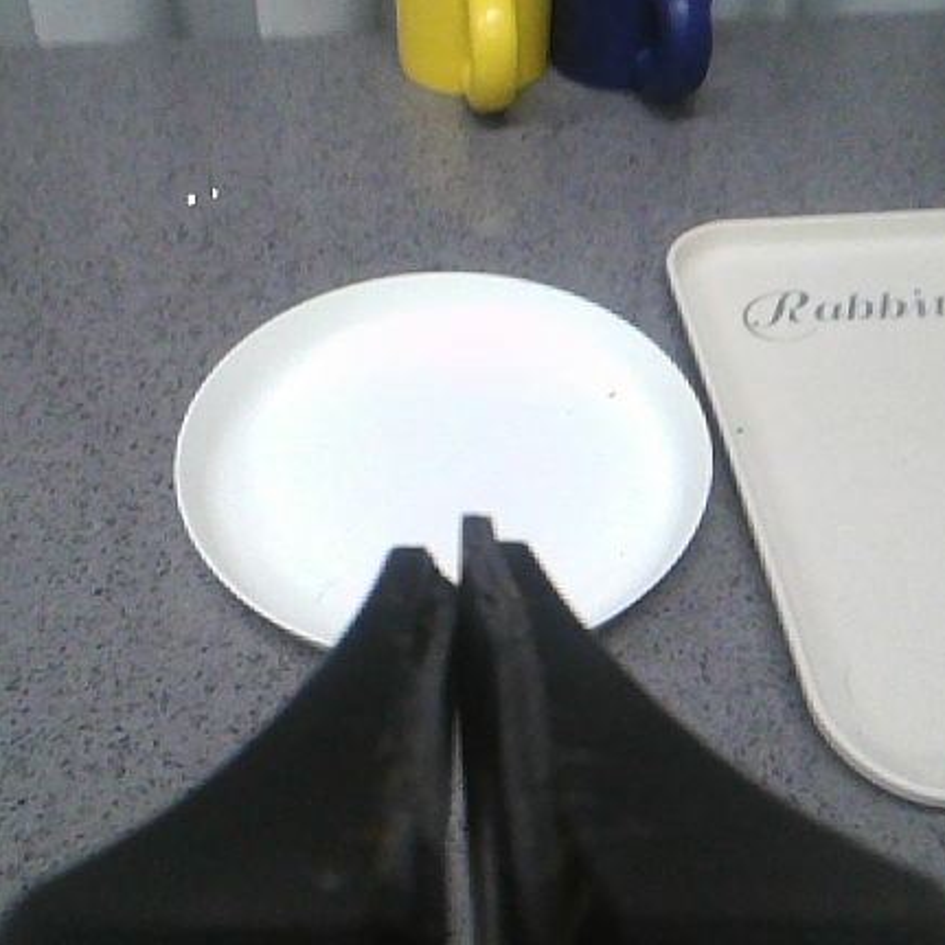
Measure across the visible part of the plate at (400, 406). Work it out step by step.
Actual size ≈ 18.4 cm
Opposite edges: (177, 472), (706, 436)
Size in pixels = √((706 − 177)² + (472 − 436)²) = 530 px
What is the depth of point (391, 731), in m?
0.080
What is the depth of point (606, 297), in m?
0.464
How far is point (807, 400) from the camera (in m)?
0.408
